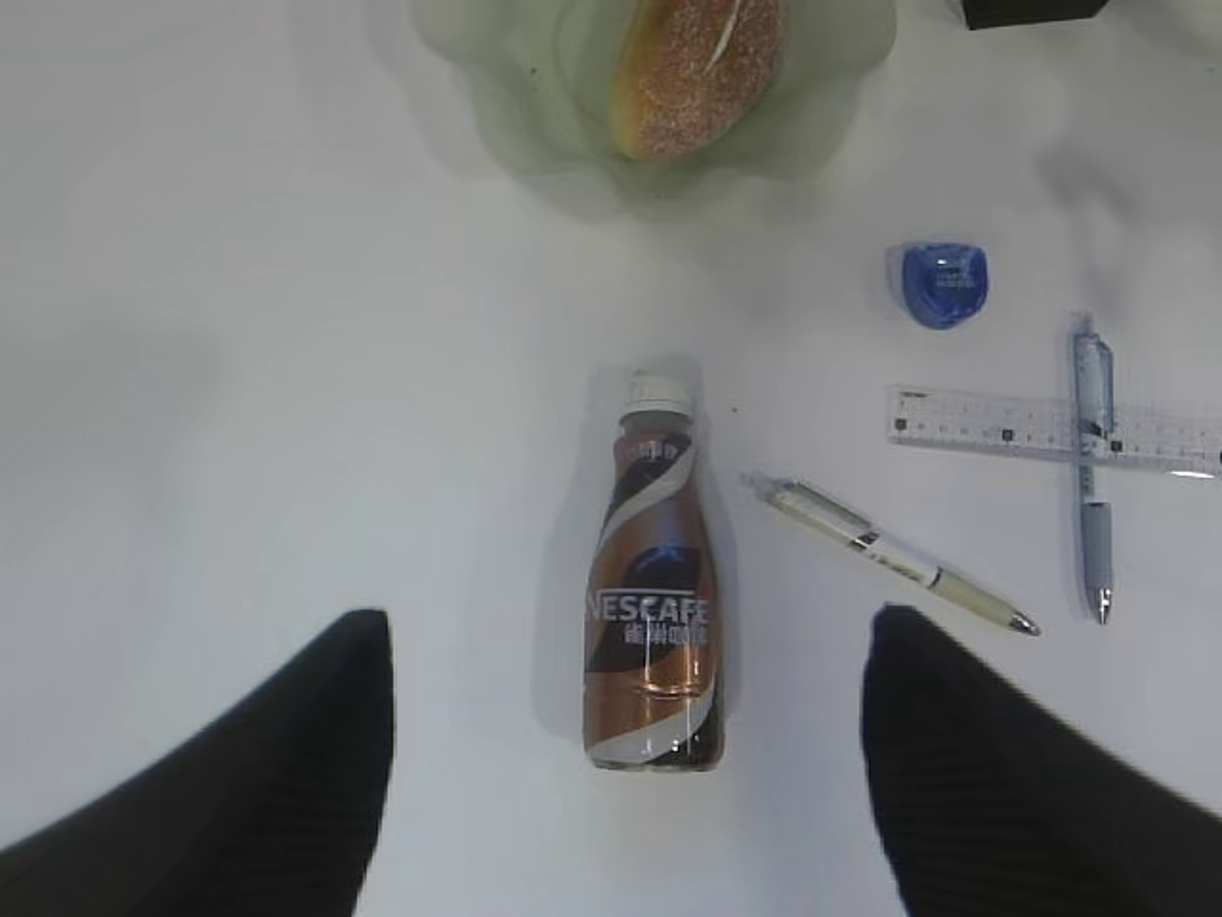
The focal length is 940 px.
I need the width of the coffee bottle near (x=653, y=595). (in centimetres) No need to be exact. Answer in JSON. Answer: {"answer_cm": 5}
The coffee bottle near (x=653, y=595) — how long is it, in centimetres? No need to be exact. Answer in JSON. Answer: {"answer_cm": 16}
i need the depth for the coffee bottle near (x=653, y=595)
(in centimetres) No need to be exact. Answer in JSON. Answer: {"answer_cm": 37}
